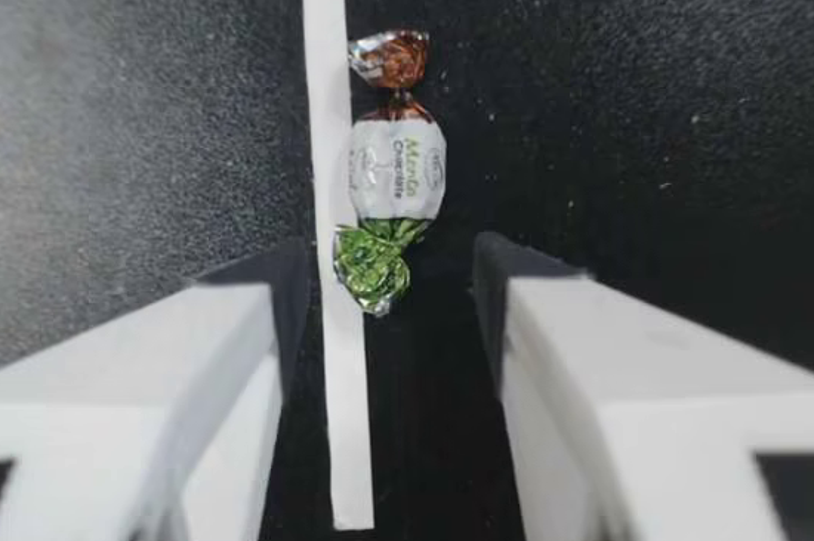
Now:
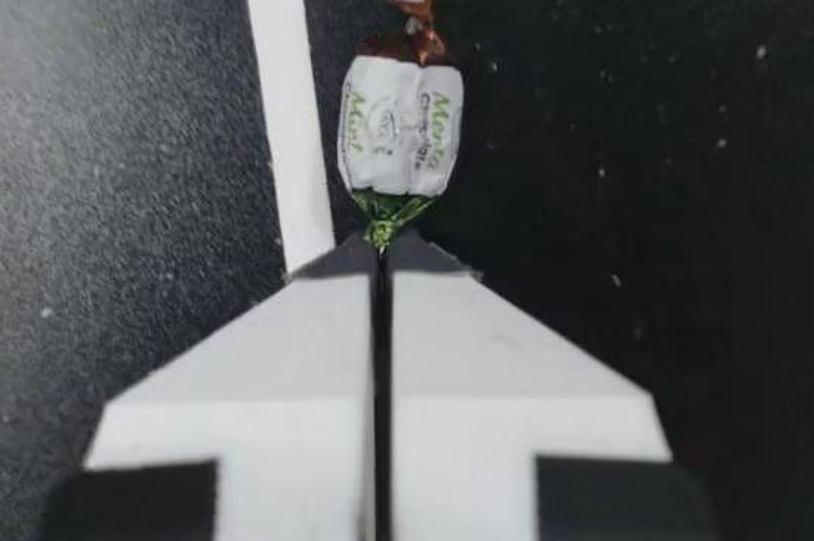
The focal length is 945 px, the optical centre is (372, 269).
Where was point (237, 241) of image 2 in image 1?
[279, 227]
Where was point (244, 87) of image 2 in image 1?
[295, 107]
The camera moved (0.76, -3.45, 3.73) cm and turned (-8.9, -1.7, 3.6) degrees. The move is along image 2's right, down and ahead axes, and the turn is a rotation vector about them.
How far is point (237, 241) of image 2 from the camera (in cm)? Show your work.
Match in image 1: (279, 227)
Lens distortion: small
With the camera's turn undone = (279, 227) rotated by (8.9, 1.7, -3.6) degrees = (299, 83)
Parallax in y = 83 - 241 = -158 px
Pixels from centre = 83 - 269 = -186 px
Depth = (focal length · move down - pixels from centre · move ahead) / parallax = (945 · (-3.45) - (-186) · 3.73) / (-158) = (-3260.25 - (-693.78)) / (-158) = -2566.47 / (-158) = 16.2 cm
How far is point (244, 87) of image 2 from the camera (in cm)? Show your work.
Match in image 1: (295, 107)
Lens distortion: small
With the camera's turn undone = (295, 107) rotated by (8.9, 1.7, -3.6) degrees = (306, -44)
Parallax in y = -44 - 87 = -131 px
Pixels from centre = -44 - 269 = -313 px
Depth = (focal length · move down - pixels from centre · move ahead) / parallax = (945 · (-3.45) - (-313) · 3.73) / (-131) = (-3260.25 - (-1167.49)) / (-131) = -2092.76 / (-131) = 16.0 cm
